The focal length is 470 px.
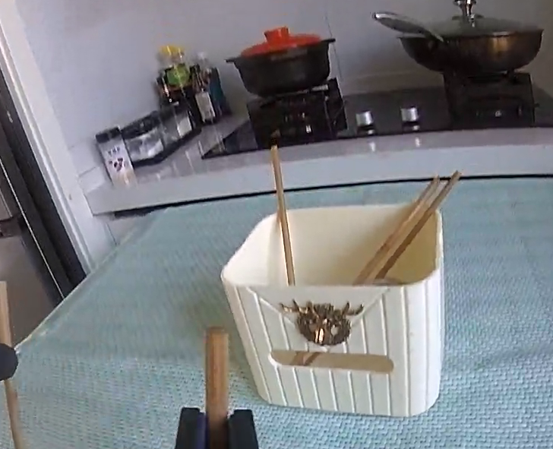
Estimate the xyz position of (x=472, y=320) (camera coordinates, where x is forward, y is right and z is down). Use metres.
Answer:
(0.428, 0.196, 0.087)

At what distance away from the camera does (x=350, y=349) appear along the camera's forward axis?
1.061 feet

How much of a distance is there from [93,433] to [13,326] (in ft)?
3.280

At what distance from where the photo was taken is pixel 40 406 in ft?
1.433

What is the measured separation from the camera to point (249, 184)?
837 mm

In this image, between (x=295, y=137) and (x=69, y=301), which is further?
(x=295, y=137)

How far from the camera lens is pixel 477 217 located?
60.5 cm

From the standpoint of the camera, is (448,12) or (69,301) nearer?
(69,301)

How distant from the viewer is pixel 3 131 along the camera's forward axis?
2.775 ft

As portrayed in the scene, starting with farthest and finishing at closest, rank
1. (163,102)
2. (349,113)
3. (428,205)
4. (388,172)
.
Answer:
(163,102), (349,113), (388,172), (428,205)

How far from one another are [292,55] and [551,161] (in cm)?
55.8

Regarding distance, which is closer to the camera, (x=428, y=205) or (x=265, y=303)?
(x=265, y=303)

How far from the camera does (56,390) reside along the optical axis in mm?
460

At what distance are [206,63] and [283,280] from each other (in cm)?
104.6

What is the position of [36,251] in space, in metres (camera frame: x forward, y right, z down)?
(0.996, -0.560, 0.052)

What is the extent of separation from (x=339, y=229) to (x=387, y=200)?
29.7 centimetres

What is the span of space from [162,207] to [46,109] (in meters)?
0.326

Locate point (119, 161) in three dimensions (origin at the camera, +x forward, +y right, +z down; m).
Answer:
(0.977, -0.337, -0.144)

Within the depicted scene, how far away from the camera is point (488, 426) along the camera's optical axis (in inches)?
12.20

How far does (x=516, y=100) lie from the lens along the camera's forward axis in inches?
32.93

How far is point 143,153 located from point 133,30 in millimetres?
416

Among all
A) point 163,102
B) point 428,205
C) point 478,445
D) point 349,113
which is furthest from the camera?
point 163,102

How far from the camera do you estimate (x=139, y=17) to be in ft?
3.963
